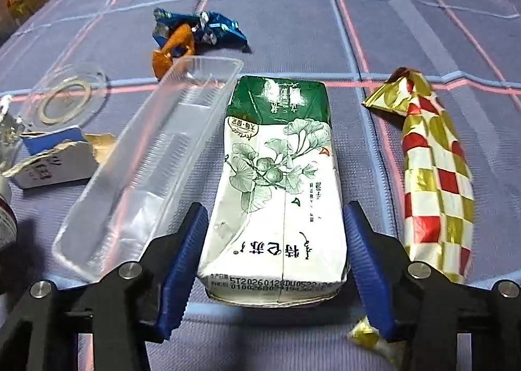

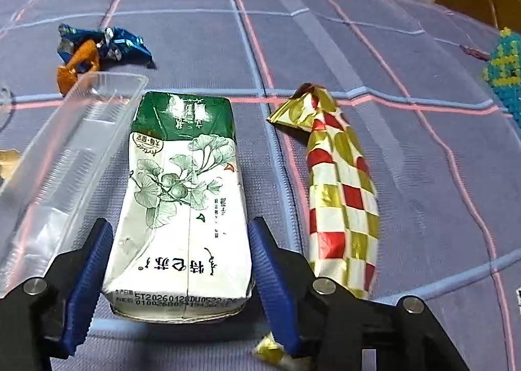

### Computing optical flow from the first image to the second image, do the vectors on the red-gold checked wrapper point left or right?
left

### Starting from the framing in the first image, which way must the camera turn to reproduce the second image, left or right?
right

